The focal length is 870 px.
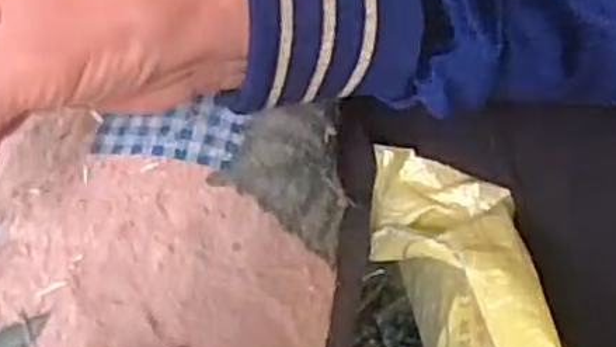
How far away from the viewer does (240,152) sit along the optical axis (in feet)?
1.235

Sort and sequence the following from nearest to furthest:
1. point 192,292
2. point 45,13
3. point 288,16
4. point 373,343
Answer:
point 45,13, point 288,16, point 192,292, point 373,343

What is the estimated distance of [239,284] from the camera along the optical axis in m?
0.354

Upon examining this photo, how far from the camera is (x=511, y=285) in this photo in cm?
36.7

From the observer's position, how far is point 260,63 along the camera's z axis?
0.312m

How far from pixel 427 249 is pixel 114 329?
0.150 m

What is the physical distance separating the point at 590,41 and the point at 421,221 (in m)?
0.155

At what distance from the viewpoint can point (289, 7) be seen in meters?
0.303

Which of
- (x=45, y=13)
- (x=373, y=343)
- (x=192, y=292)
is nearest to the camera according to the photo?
(x=45, y=13)

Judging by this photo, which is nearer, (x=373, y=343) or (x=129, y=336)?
(x=129, y=336)

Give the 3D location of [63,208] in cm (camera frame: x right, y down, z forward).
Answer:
(-10.2, 1.5, 36.2)

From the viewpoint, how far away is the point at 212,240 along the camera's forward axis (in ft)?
1.165

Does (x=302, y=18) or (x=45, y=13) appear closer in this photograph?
(x=45, y=13)

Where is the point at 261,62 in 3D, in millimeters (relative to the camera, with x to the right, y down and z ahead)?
(-17, -40, 312)

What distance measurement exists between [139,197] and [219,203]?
33 mm

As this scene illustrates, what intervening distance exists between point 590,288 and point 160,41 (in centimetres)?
27.2

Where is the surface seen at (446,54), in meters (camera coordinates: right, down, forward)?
(0.049, -0.042, 0.310)

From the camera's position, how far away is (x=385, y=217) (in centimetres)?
46.5

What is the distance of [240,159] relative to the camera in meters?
0.375

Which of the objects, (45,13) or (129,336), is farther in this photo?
(129,336)

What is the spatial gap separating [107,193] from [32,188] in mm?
34

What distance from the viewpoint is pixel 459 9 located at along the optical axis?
30.7 centimetres
